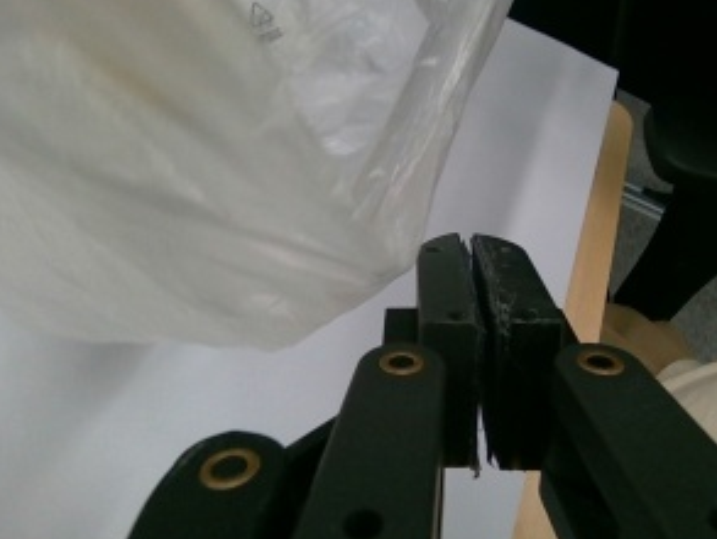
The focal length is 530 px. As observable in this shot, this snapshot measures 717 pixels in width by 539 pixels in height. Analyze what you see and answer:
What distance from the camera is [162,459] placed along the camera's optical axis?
0.817ft

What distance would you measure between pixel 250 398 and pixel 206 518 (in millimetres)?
222

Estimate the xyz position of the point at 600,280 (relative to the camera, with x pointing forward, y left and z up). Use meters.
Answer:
(0.373, -0.178, -0.008)

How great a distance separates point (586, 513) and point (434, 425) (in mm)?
26

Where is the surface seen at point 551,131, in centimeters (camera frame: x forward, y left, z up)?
(40.7, -15.3, 11.0)

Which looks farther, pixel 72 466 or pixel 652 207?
pixel 652 207

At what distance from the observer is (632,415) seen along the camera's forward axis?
2.32 inches

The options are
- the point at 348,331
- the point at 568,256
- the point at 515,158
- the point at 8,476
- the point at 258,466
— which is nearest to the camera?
the point at 258,466

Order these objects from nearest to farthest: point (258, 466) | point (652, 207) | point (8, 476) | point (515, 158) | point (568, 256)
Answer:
1. point (258, 466)
2. point (8, 476)
3. point (568, 256)
4. point (515, 158)
5. point (652, 207)

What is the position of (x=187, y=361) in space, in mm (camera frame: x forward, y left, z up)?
(273, 84, -46)

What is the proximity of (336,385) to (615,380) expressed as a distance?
0.22 meters

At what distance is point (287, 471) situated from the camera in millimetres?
61

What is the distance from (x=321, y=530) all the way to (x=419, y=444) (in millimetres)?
15

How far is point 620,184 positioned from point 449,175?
0.17m

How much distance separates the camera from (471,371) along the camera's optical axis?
0.266ft

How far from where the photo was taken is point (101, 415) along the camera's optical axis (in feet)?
0.83

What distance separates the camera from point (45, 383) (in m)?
0.26

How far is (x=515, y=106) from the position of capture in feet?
1.36

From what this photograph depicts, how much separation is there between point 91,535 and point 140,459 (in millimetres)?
33

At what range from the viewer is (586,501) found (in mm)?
68

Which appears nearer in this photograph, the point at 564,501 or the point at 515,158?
the point at 564,501

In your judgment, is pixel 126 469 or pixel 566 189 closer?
pixel 126 469

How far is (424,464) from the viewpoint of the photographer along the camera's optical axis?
56 millimetres
